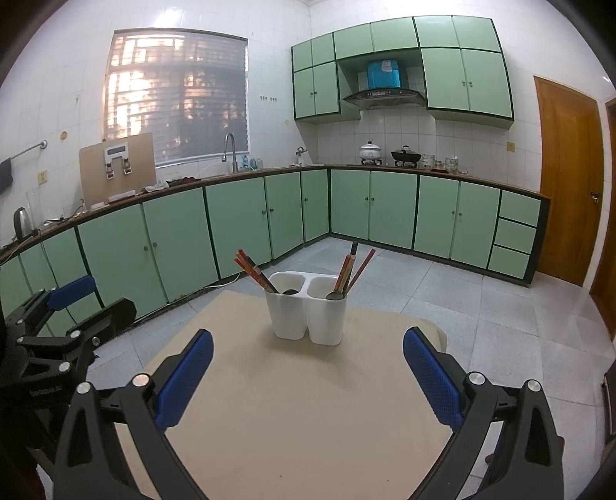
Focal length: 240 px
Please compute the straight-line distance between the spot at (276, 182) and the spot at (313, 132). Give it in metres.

1.44 metres.

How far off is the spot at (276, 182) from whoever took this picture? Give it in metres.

1.81 metres.

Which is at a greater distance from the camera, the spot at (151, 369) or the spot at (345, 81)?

The spot at (345, 81).

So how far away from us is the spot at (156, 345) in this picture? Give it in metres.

1.07 metres.

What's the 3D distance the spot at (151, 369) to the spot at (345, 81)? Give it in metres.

2.81 metres.

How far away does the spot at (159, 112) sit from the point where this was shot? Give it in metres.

1.34 metres.

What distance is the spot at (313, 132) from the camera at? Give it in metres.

2.74 metres.

